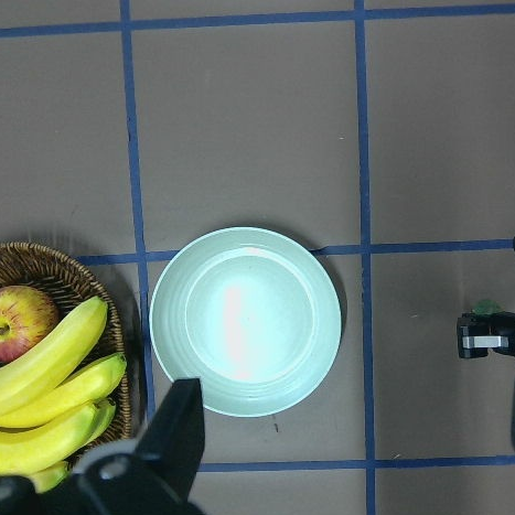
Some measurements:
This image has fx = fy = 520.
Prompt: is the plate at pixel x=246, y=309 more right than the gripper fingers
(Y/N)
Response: N.

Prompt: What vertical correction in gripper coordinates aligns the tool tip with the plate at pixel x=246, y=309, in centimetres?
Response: 8.9 centimeters down.

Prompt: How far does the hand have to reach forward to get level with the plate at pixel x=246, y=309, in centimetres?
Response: 37.3 centimeters.

